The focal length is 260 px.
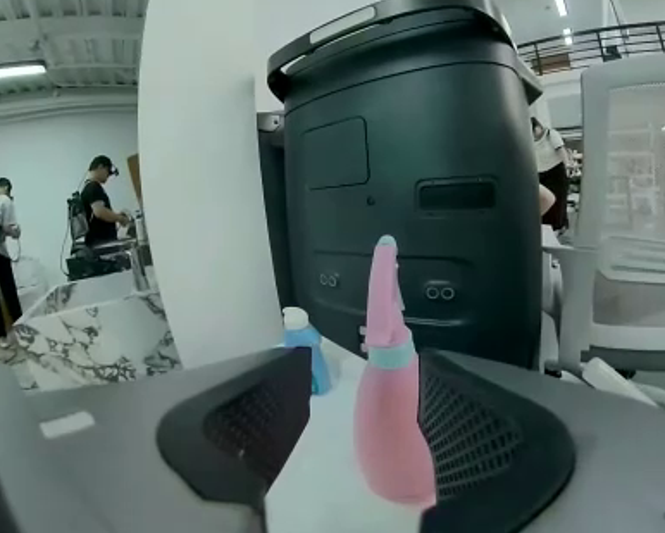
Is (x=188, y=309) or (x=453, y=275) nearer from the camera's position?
(x=453, y=275)

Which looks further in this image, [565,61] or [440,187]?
[565,61]

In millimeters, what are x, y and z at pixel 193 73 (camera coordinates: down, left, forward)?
(-363, 286, 402)

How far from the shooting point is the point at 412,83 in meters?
0.340

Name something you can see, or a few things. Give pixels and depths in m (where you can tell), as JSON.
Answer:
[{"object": "spray bottle", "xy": [388, 414]}, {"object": "tall black bin", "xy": [402, 190], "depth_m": 0.401}]

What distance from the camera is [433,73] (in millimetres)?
319

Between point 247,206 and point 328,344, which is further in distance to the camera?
point 247,206

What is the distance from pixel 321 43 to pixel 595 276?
2.126 feet

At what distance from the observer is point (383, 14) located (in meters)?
0.271

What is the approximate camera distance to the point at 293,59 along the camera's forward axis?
1.276ft

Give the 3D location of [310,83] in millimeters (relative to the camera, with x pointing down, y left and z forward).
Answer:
(-370, 54, 454)

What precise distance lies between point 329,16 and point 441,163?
196.8cm

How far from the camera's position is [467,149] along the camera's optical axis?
332 millimetres

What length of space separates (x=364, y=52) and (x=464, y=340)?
54.3 centimetres

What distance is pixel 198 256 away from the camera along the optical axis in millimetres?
491

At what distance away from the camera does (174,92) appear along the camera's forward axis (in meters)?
0.392

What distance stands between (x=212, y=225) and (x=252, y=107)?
0.870ft

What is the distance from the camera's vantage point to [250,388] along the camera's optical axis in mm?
71
